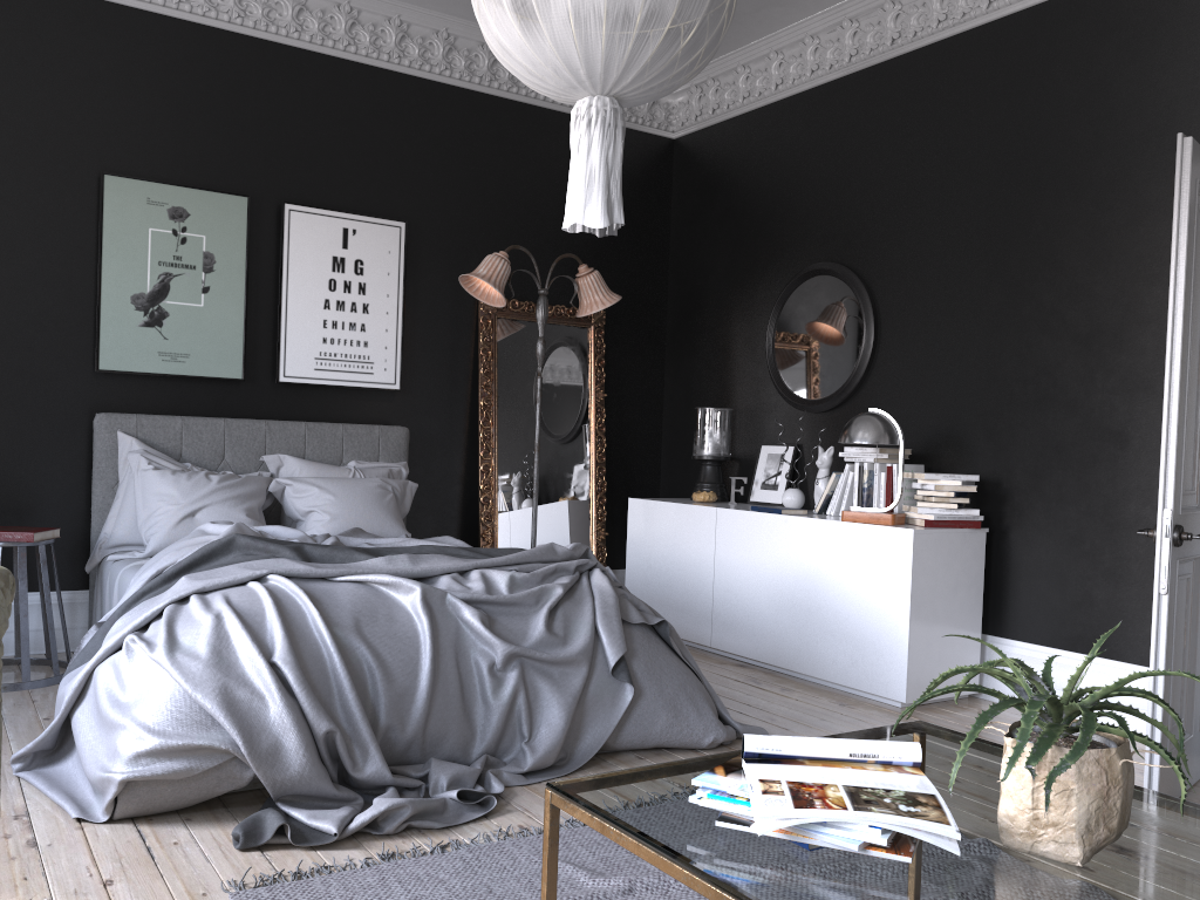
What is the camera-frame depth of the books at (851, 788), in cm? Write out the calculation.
Edges: (742, 768), (945, 802)
Actual size parallel to the image plane ≈ 35.2 cm
Size in pixels = √((945 - 742)² + (802 - 768)²) = 206 px
Focal length ≈ 1040 px
Distance from the camera = focal length × actual size / size in pixels = 1040 × 35.2 / 206 = 177.7 cm
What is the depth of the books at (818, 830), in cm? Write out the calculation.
Edges: (690, 799), (888, 841)
Actual size parallel to the image plane ≈ 35.4 cm
Size in pixels = √((888 - 690)² + (841 - 799)²) = 202 px
Distance from the camera = focal length × actual size / size in pixels = 1040 × 35.4 / 202 = 182.3 cm
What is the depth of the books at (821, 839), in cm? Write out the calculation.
Edges: (717, 817), (914, 851)
Actual size parallel to the image plane ≈ 34.7 cm
Size in pixels = √((914 - 717)² + (851 - 817)²) = 200 px
Distance from the camera = focal length × actual size / size in pixels = 1040 × 34.7 / 200 = 180.4 cm
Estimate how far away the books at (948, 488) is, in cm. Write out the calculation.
Edges: (912, 486), (977, 489)
Actual size parallel to the image plane ≈ 33.0 cm
Size in pixels = √((977 - 912)² + (489 - 486)²) = 65 px
Distance from the camera = focal length × actual size / size in pixels = 1040 × 33.0 / 65 = 528.0 cm
